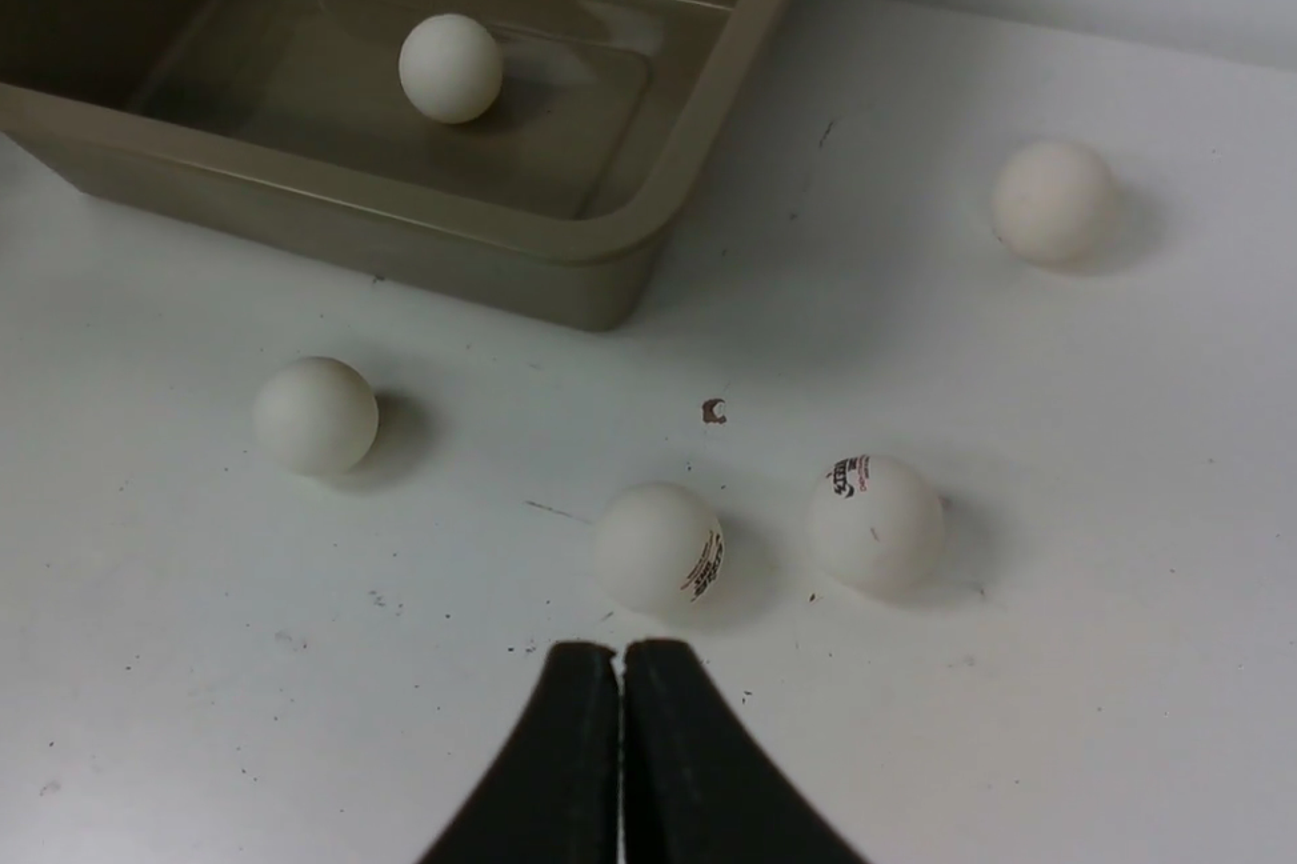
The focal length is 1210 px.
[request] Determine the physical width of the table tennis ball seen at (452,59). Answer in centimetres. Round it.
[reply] 4 cm
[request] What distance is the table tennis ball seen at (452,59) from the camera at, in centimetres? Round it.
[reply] 46 cm
